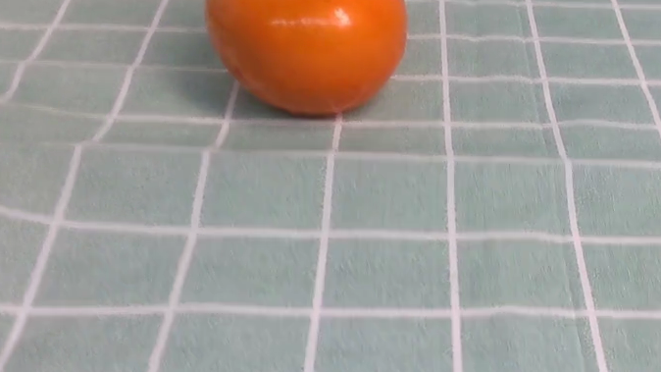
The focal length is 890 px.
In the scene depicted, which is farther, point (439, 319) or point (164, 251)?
point (164, 251)

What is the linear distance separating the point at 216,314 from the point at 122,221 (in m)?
0.062

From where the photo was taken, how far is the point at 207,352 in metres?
0.293

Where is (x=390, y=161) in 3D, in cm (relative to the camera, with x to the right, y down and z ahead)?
(2.5, -1.0, 37.0)

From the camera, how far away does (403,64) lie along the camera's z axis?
1.430 feet

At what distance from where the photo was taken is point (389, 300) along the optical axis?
307mm

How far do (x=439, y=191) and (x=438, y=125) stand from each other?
0.049 metres

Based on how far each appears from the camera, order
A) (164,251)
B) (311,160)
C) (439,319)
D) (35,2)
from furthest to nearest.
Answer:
1. (35,2)
2. (311,160)
3. (164,251)
4. (439,319)

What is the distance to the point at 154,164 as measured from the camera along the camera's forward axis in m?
0.370

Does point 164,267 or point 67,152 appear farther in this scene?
point 67,152

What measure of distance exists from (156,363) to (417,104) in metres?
0.177

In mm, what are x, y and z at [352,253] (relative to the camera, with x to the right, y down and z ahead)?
(8, 25, 328)

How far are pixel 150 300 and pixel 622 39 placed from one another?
0.275 metres

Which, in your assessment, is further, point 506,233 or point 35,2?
point 35,2

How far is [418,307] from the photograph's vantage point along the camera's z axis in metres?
0.304

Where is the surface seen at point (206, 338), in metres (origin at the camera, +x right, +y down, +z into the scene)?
(-0.040, 0.050, 0.298)

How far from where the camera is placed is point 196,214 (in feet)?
1.140

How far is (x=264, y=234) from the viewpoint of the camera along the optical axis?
1.107 feet

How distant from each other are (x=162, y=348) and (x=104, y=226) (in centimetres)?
6.7

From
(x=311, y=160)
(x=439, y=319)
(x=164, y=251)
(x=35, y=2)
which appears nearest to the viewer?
(x=439, y=319)

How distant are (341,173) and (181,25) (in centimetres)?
15.2

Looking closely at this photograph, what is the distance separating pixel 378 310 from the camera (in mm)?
304

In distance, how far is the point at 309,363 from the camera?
28.7 centimetres
